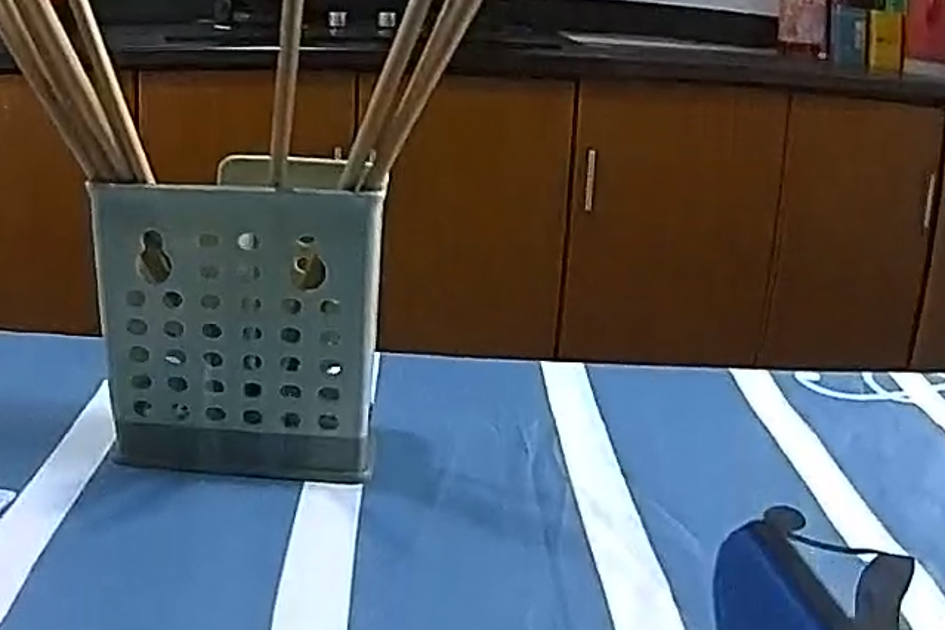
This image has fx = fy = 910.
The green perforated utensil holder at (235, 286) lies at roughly 40.1 cm from the camera.
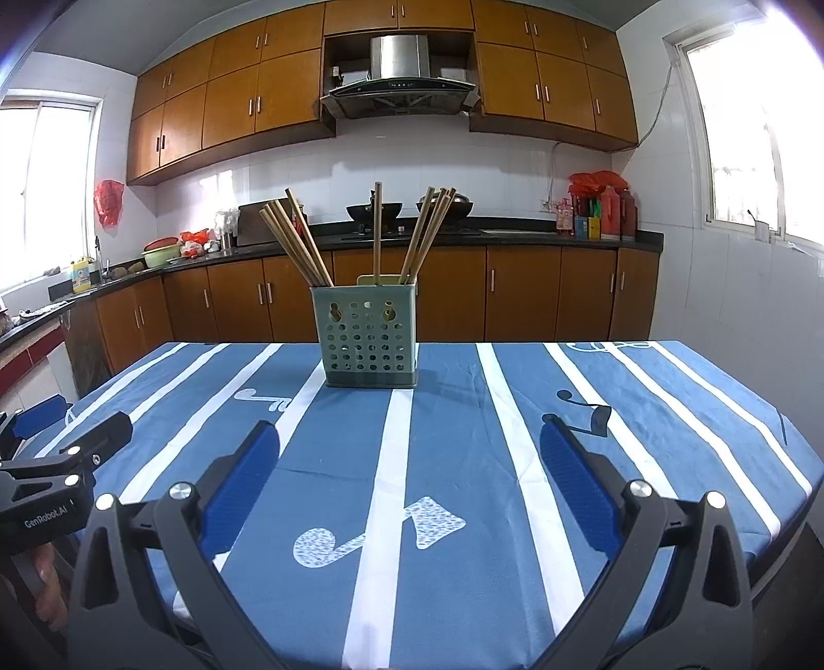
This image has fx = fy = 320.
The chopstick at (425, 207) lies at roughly 31.5 cm from the camera.
